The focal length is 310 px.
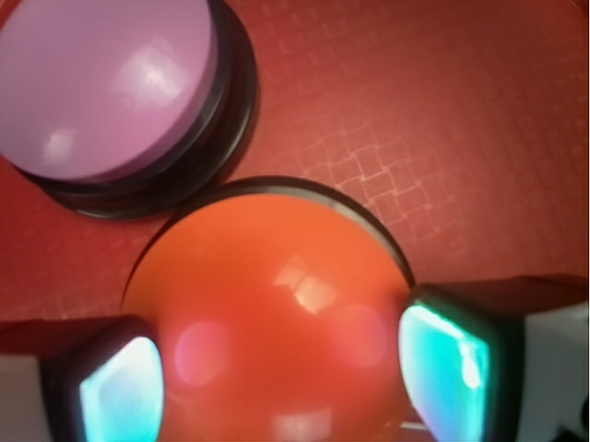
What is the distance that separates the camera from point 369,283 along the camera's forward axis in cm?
6.9

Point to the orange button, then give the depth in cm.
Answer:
(277,313), 6.9 cm

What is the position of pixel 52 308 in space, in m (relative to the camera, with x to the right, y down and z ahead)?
(-0.081, 0.030, 0.102)

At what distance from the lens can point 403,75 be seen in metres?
0.101

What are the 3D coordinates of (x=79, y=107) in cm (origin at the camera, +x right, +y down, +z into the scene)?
(-5.1, -3.0, 7.3)

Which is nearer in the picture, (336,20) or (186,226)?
(186,226)

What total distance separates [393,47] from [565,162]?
7.3 cm

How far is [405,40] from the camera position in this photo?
0.101 m

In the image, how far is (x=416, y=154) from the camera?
9.9 cm

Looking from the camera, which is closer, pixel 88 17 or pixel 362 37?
pixel 88 17

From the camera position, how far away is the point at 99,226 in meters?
0.103

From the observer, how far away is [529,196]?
98 millimetres

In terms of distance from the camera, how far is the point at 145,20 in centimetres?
7.4

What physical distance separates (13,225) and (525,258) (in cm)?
18.2

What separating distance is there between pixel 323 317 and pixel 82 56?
0.293ft

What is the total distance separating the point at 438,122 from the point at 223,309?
0.296 feet

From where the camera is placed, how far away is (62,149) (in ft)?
0.239
